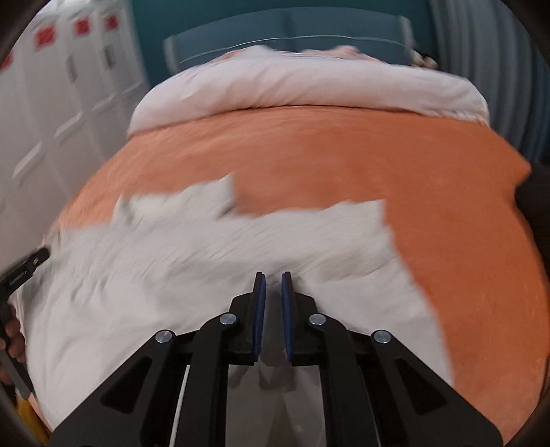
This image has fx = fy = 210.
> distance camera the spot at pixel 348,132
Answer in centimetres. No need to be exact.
45 centimetres
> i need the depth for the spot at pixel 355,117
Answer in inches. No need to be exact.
21 inches
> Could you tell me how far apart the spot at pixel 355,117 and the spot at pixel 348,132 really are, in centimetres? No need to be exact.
13 centimetres
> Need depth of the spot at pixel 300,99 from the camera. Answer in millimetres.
607 millimetres
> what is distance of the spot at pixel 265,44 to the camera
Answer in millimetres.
1098 millimetres
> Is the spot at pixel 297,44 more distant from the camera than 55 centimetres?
Yes
